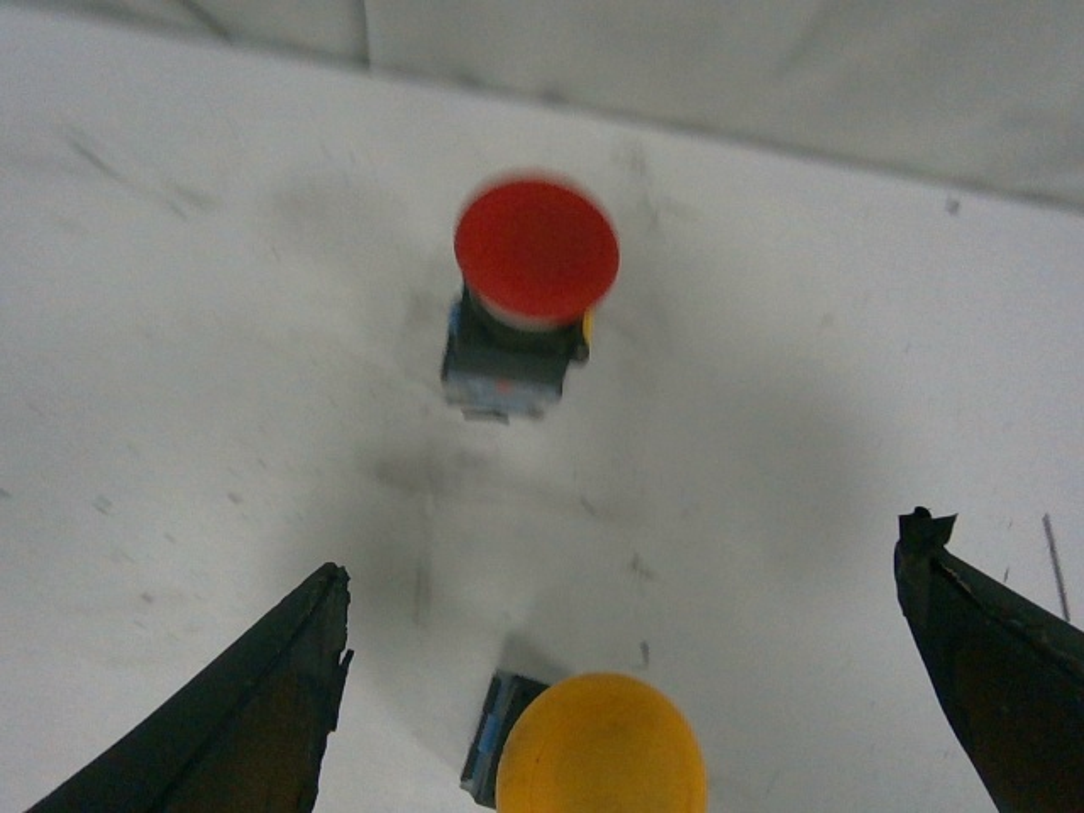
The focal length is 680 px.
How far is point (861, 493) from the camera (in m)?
0.231
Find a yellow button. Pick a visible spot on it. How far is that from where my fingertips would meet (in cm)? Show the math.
Where the fingertips would meet: pixel (596, 566), depth ≈ 10.0 cm
Yellow button: pixel (593, 746), depth ≈ 11.7 cm
Forward = object depth - fingertip depth = 11.7 - 10.0 = 1.7 cm
Right of the fingertips ≈ 0.1 cm
Down from the fingertips ≈ 3.5 cm
Total distance = √(forward² + right² + down²) = √(1.7² + 0.1² + 3.5²) = 3.9 cm
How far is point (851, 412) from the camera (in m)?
0.242
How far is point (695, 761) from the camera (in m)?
0.120
